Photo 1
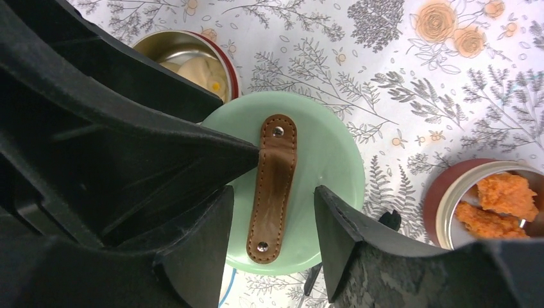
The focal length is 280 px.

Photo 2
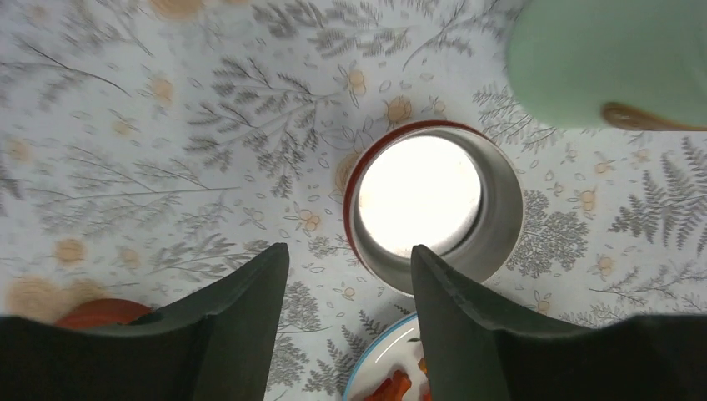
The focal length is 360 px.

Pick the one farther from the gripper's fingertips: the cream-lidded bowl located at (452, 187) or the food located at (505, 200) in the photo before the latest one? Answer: The food.
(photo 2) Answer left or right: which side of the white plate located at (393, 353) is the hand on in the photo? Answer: Left.
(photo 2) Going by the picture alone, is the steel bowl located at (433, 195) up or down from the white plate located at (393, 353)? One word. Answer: Up.
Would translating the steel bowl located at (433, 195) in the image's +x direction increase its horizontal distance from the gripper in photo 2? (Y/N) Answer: Y.
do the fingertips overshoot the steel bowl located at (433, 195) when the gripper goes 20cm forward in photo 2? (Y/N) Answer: Y.
